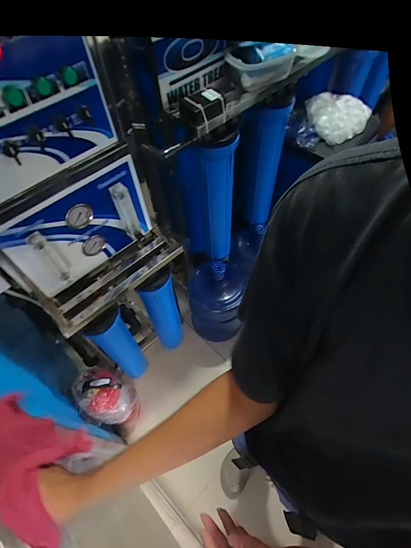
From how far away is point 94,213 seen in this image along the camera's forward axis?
29.49 inches

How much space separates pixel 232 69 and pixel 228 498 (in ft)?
4.544

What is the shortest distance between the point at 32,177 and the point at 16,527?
0.540 meters

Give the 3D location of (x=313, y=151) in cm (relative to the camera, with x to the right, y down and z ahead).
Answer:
(35.8, -40.6, 101.2)

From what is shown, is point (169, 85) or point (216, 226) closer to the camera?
point (169, 85)

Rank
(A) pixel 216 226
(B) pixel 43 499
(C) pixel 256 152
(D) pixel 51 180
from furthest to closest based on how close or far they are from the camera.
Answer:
(A) pixel 216 226 > (C) pixel 256 152 > (D) pixel 51 180 > (B) pixel 43 499

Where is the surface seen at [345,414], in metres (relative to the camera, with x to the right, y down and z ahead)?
(0.120, 0.120, 0.262)

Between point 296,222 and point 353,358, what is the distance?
0.366 ft

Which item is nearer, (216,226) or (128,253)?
(128,253)

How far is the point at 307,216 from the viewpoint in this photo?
23.3cm

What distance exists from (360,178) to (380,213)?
0.100ft

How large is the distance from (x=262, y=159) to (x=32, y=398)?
36.81 inches

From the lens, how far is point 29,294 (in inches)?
32.01

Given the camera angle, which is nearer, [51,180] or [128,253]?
[51,180]

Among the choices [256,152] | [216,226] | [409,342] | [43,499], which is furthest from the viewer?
[216,226]

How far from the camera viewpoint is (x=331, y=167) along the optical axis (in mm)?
229

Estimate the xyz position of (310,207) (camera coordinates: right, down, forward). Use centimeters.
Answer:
(7.9, -5.0, 23.1)

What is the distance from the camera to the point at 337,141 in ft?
3.262

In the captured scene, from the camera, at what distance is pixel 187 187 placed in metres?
1.104

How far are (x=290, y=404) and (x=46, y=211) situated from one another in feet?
2.001

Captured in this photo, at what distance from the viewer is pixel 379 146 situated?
214 mm

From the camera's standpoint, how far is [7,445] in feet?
1.299

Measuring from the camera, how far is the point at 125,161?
2.416 ft
